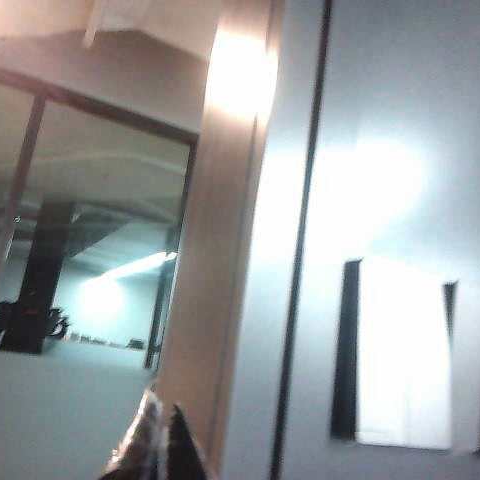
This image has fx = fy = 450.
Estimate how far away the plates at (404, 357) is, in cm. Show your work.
True size ≈ 8.8 cm
Edge pixels: (404, 264), (404, 446)
Size in pixels = 446 − 264 = 182 px
Distance from the camera = focal length × true size / size in pixels = 450 × 8.8 / 182 = 21.8 cm
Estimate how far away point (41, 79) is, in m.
2.337
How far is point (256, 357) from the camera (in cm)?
19.2
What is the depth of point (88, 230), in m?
2.518
